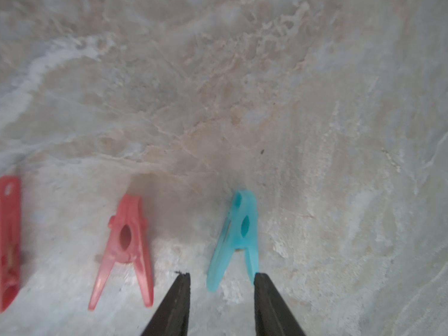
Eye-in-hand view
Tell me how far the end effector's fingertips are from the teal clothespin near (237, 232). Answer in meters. 0.021 meters.
